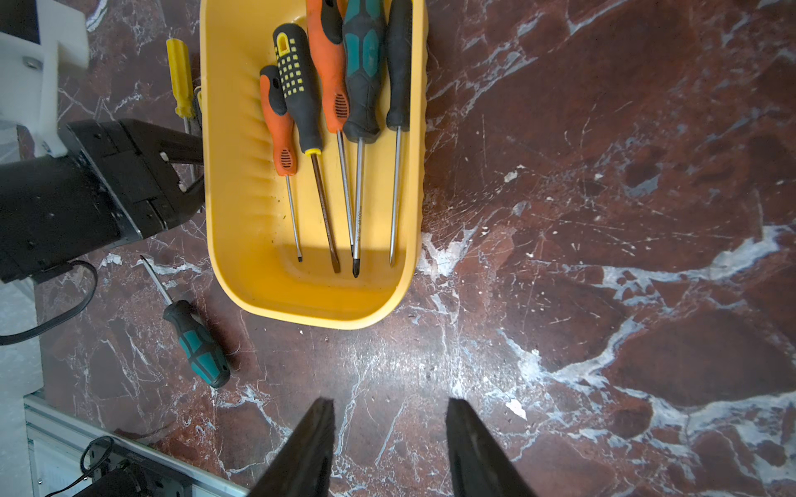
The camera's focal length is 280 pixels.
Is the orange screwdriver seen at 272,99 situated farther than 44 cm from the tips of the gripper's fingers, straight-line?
Nope

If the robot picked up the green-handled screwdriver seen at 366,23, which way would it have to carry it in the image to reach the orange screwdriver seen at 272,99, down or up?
Down

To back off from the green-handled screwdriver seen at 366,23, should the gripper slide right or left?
Right

